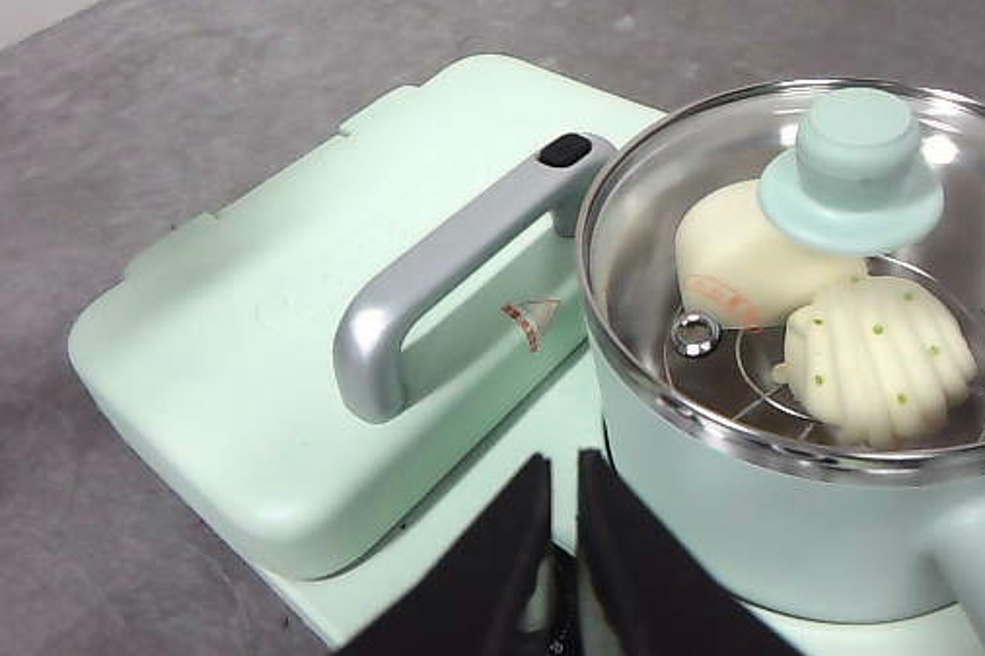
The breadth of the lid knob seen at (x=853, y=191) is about 43 mm.
